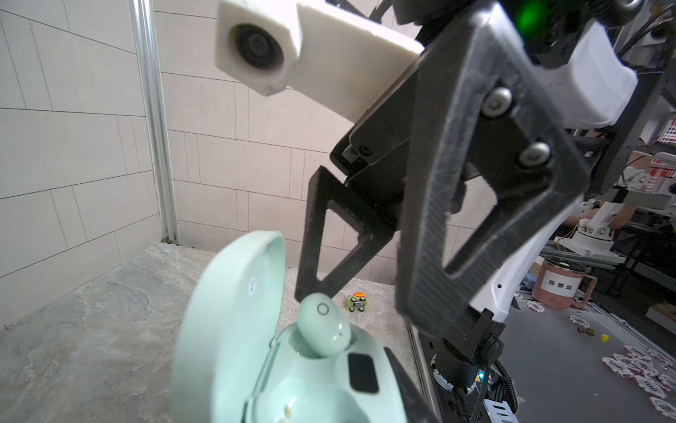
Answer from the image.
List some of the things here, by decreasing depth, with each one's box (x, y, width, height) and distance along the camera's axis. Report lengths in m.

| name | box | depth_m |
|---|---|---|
| pink mug | [532, 258, 65, 51] | 0.628 |
| mint green earbud | [297, 293, 54, 64] | 0.084 |

